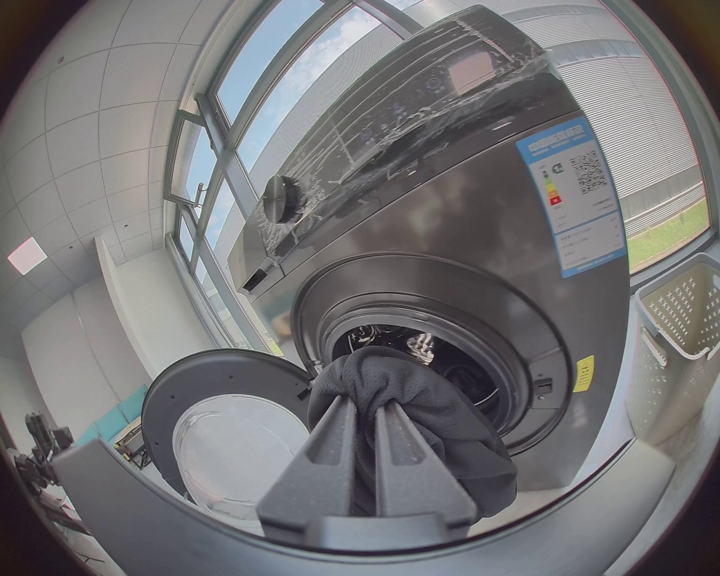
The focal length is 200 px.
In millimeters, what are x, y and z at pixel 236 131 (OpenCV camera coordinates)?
(-1002, -1268, 1140)

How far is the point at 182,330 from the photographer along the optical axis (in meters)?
2.68

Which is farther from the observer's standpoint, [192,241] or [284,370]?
[192,241]

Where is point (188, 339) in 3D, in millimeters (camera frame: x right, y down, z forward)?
(-3079, 943, 2699)

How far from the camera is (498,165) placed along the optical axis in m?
0.11

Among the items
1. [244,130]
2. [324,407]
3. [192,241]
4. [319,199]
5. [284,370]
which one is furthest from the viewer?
[192,241]

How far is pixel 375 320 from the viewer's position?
23.6 cm

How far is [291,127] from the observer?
3.254ft

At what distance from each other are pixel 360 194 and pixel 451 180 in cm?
8.0

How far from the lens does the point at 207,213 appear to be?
1.84m

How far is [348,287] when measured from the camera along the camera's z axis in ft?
0.80

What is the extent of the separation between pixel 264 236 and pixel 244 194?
141.8 cm

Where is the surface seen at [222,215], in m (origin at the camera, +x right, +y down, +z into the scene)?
(-1.478, -0.773, 1.752)

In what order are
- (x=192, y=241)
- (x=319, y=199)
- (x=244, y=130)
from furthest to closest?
(x=192, y=241) → (x=244, y=130) → (x=319, y=199)

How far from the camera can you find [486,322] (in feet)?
0.56

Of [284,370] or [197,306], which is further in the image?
[197,306]

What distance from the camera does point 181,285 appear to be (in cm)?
282.9

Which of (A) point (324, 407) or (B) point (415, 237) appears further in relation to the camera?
(B) point (415, 237)

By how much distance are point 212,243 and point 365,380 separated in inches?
114.03

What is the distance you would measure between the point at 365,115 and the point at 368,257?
13.4 cm

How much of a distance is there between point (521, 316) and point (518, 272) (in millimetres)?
45

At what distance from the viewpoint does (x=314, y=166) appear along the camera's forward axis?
0.18 m

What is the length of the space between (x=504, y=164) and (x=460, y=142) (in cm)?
3.5
